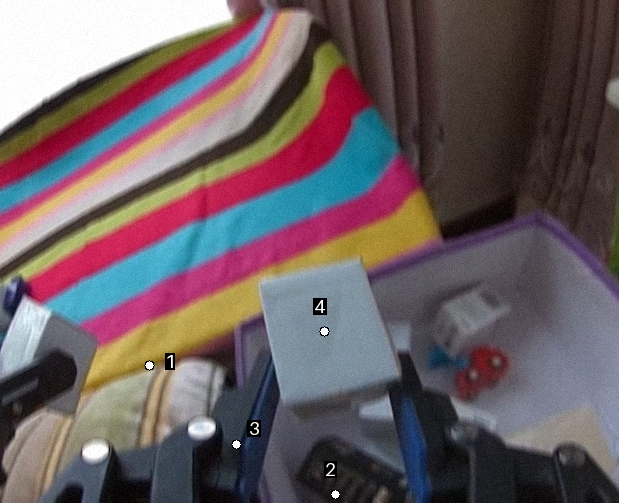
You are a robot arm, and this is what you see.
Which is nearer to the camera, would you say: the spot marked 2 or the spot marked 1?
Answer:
the spot marked 2
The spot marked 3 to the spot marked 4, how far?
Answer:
0.040 meters
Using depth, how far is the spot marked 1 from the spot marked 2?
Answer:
0.181 meters
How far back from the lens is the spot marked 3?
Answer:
0.072 meters
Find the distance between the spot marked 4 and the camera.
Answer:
0.099 meters
